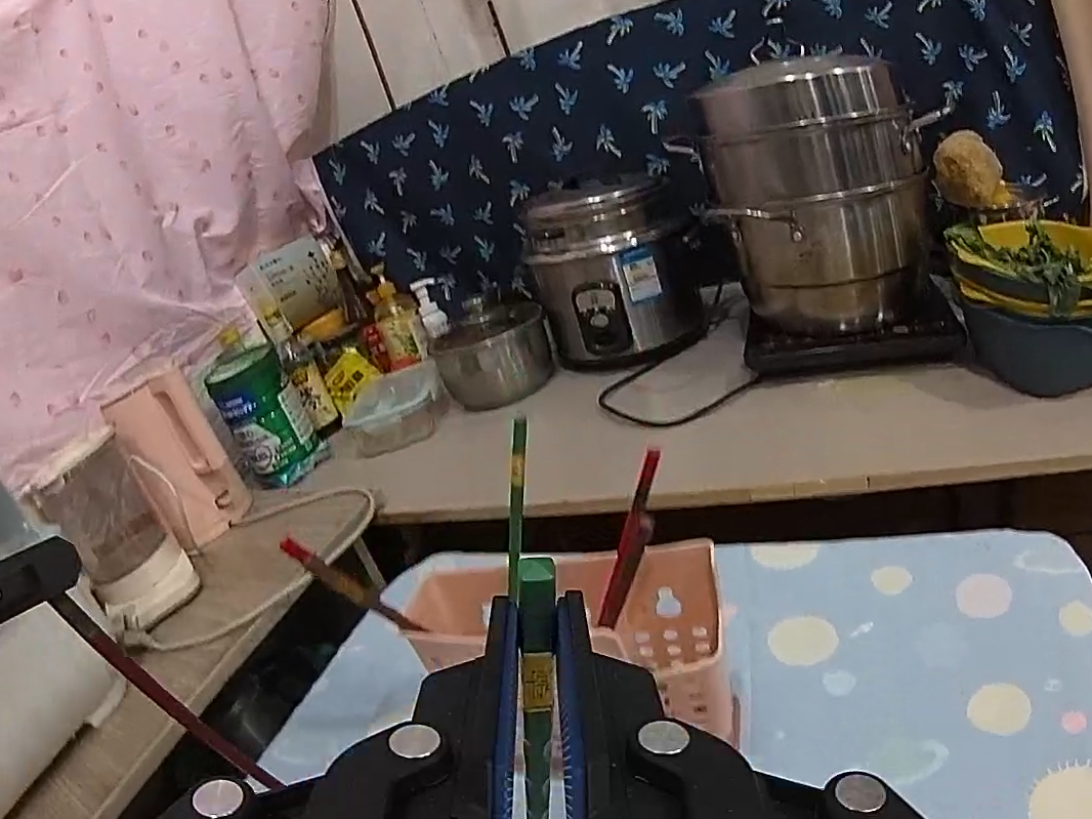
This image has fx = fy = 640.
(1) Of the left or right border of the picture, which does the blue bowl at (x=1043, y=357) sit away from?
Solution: Left
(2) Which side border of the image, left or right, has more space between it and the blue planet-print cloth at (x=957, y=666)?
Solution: Left
